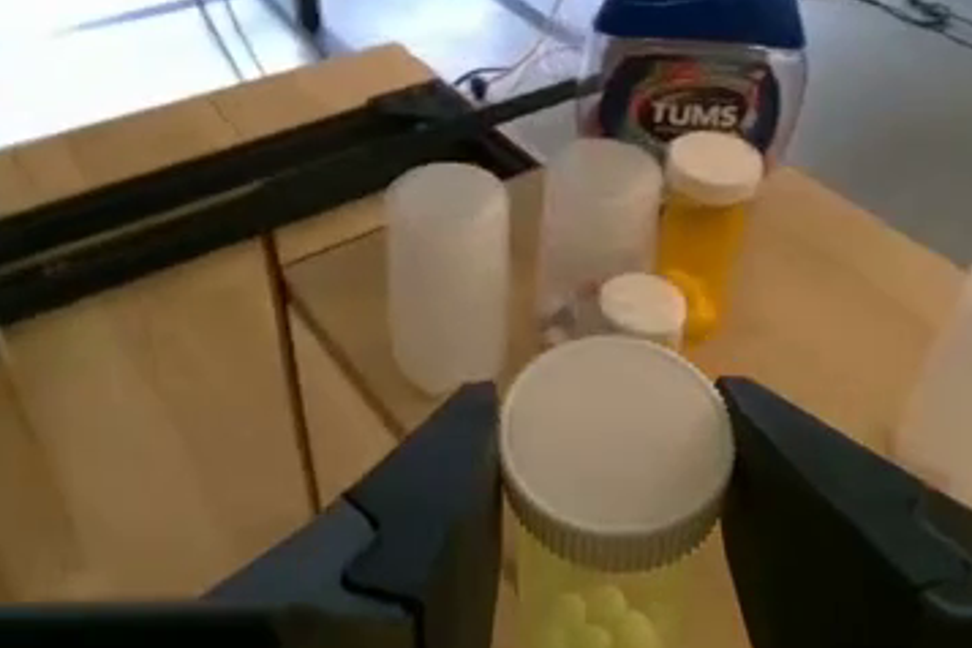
I'm curious, is the orange medicine bottle at pixel x=711, y=159 narrower than 4cm?
a) No b) Yes
Answer: b
The large blue-topped bottle at pixel x=698, y=31 is the goal; which way does the white cap at pixel x=613, y=436 move relative to the camera: farther or closer?
a) closer b) farther
Answer: b
Does the orange medicine bottle at pixel x=711, y=159 need moving right or left to be centred horizontally in the frame?
a) left b) right
Answer: a
The white cap at pixel x=613, y=436 needs to end up where the orange medicine bottle at pixel x=711, y=159 is; how far left/right, up/down and forward/back should it go by the camera's axes?
a) left: 4.1cm, then up: 4.8cm, then forward: 15.1cm b) right: 4.1cm, then down: 4.8cm, then forward: 15.1cm c) left: 4.1cm, then down: 4.8cm, then forward: 15.1cm d) right: 4.1cm, then up: 4.8cm, then forward: 15.1cm
Answer: d
